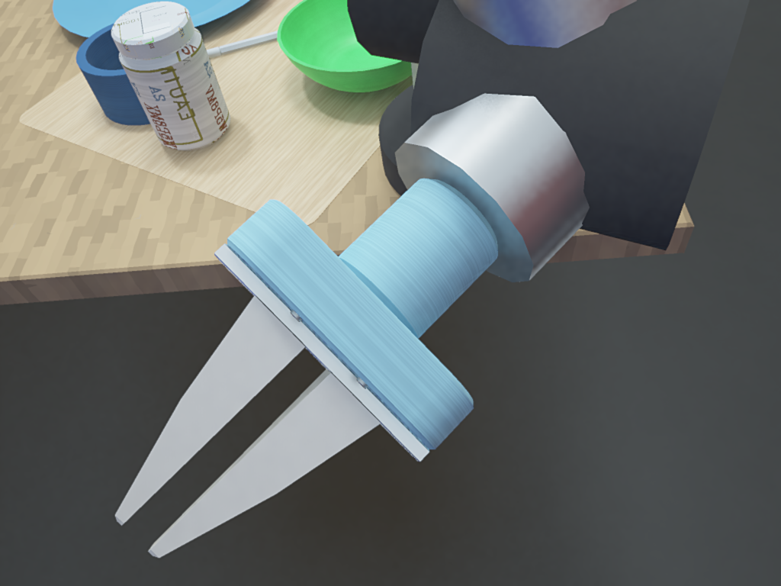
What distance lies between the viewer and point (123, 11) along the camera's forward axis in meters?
0.66

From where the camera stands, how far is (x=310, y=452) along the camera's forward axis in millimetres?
232

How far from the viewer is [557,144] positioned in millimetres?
229

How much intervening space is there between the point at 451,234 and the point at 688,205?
1252mm

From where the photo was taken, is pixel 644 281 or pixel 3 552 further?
pixel 644 281

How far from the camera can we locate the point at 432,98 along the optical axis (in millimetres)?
247

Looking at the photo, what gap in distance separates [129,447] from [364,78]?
34.75 inches

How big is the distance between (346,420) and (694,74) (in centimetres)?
16.9

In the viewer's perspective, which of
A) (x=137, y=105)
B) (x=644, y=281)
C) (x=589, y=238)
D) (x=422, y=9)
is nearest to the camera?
(x=422, y=9)

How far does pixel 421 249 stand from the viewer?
0.23 m

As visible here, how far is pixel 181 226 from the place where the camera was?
0.46 meters

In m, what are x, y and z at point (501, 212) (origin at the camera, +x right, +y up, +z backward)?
(0.040, 0.029, -0.227)

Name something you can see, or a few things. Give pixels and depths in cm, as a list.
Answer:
- jar (171, 75): 45.2 cm

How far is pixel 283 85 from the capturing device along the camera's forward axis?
21.78 inches

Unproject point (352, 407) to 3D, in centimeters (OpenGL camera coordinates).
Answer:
(-1.4, -4.2, -23.3)

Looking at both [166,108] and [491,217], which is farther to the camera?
[166,108]

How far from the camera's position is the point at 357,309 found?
224 millimetres

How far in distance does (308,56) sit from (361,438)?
0.70 meters
